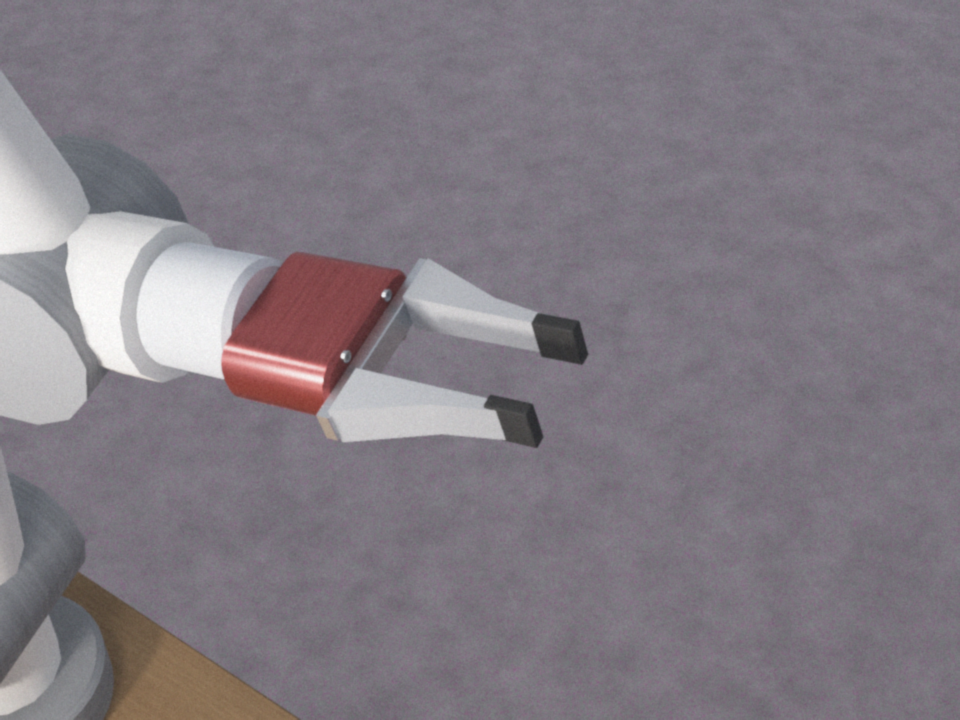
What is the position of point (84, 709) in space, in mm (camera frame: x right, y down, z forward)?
(-226, 199, 866)

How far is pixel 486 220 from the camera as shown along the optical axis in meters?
2.732

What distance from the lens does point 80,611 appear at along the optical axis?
0.910 metres

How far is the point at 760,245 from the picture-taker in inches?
104.70

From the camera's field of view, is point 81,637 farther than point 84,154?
Yes

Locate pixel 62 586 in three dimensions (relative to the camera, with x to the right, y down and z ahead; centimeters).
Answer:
(-23.2, 12.6, 84.5)

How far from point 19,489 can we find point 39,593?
58mm

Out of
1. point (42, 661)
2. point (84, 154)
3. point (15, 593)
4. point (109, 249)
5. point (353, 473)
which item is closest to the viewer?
point (109, 249)

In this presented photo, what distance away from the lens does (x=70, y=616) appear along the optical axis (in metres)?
0.907

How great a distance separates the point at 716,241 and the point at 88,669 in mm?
1942

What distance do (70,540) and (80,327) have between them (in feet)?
0.791

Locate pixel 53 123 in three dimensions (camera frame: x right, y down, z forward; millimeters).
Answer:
(-841, -466, 2996)

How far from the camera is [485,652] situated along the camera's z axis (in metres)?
2.046

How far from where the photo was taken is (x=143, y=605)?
211.9cm

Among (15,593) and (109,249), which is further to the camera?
(15,593)

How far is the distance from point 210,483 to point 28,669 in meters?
1.443

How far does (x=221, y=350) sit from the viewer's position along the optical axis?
61.3cm

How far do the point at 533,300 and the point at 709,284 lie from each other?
30.2 cm

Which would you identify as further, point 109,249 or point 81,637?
point 81,637

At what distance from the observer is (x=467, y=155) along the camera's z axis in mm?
2879

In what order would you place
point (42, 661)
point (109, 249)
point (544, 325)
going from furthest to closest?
point (42, 661), point (109, 249), point (544, 325)

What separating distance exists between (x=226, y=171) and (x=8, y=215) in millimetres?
2279

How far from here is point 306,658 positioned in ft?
6.714
